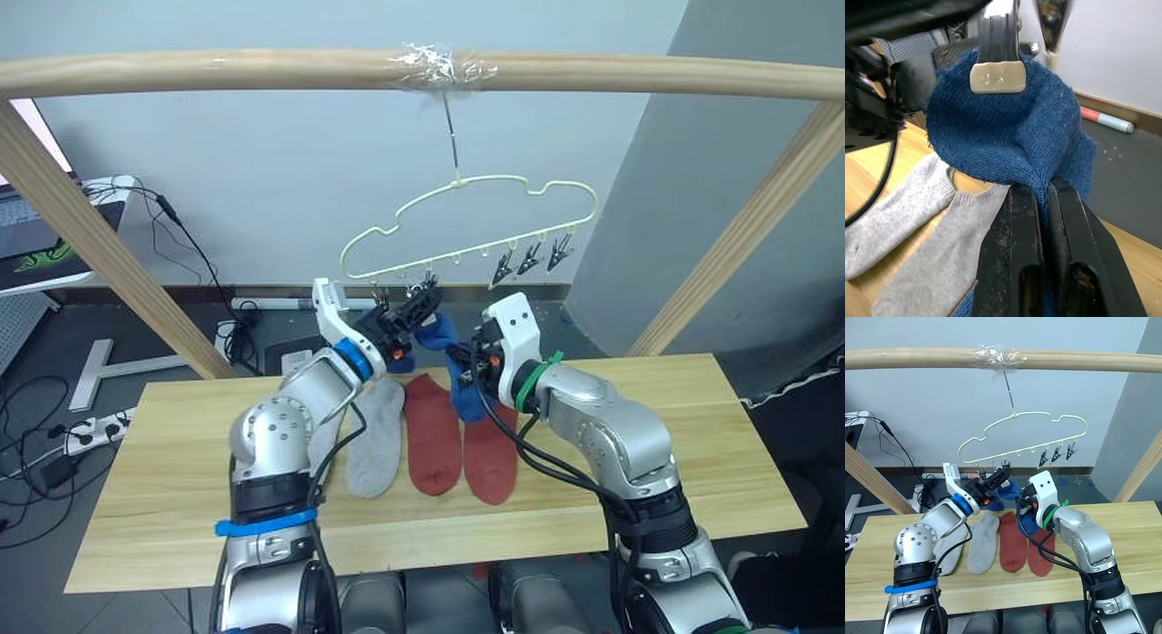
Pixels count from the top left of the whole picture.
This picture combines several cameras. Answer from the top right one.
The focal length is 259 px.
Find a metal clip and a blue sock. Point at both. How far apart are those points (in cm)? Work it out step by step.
Metal clip: at (997, 69), depth ≈ 10.4 cm
Blue sock: at (1008, 135), depth ≈ 11.4 cm
Difference across the image ≈ 2.6 cm
Depth difference = 11.4 - 10.4 = 1.0 cm
Total distance = √(difference across the image² + depth difference²) = √(2.6² + 1.0²) = 2.8 cm
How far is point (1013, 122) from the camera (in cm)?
11.3
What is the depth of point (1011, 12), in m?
0.105
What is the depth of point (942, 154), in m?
0.107
